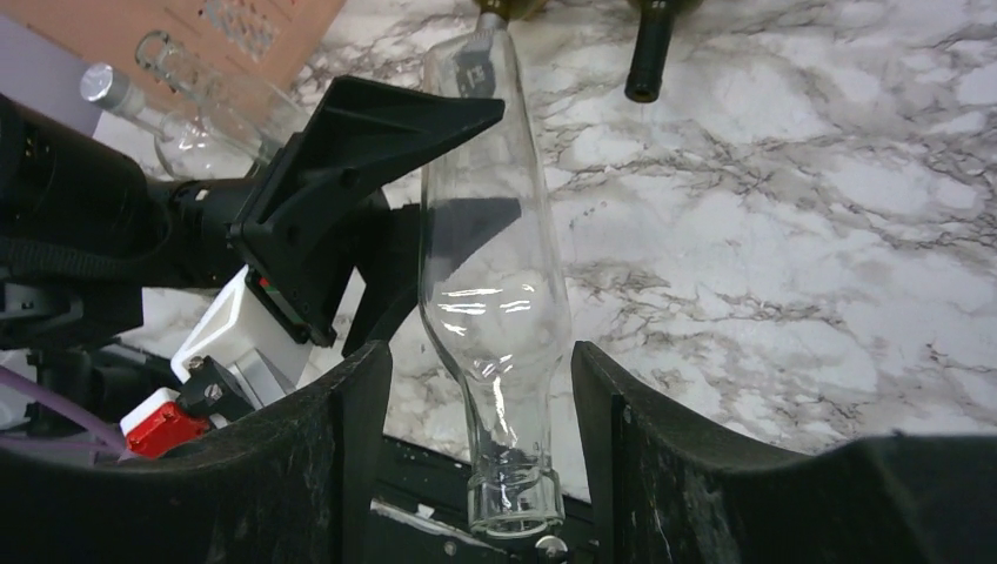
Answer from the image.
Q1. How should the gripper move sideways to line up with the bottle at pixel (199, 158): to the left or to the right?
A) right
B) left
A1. B)

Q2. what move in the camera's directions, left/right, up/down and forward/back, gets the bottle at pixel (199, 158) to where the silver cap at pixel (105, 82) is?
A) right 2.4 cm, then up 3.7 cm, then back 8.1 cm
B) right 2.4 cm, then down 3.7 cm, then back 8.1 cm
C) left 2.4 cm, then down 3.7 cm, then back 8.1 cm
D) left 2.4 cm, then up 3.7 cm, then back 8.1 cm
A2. D)

